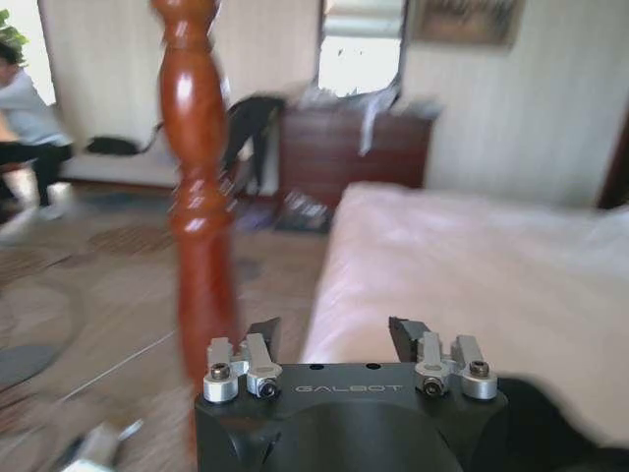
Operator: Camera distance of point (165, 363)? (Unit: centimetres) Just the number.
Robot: 147.7
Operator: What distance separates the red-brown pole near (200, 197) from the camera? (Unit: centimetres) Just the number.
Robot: 48.4
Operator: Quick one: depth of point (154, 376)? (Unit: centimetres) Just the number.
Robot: 141.0
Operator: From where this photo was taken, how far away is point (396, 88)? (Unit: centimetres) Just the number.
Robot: 288.5
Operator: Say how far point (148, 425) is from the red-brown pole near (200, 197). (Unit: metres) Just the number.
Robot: 1.028
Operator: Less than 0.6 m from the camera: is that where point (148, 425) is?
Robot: No.
